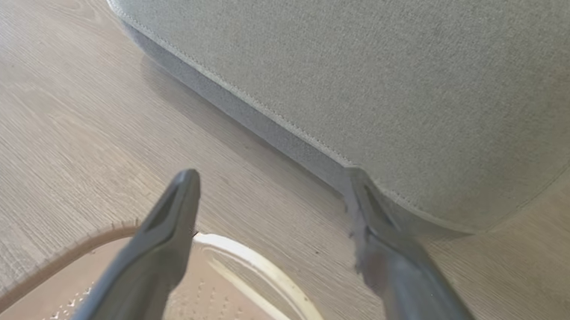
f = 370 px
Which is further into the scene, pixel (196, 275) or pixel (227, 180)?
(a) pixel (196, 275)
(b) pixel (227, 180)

(b)

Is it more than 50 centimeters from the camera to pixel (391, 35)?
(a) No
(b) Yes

(a)

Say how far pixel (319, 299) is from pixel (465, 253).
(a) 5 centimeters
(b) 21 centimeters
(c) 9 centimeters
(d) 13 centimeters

(b)

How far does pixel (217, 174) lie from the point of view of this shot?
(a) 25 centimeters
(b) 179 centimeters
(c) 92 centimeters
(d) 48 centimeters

(d)

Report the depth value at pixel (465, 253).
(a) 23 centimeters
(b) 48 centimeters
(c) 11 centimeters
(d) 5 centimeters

(b)

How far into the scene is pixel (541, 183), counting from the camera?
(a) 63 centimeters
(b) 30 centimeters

(b)

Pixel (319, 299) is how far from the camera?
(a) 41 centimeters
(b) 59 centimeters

(a)

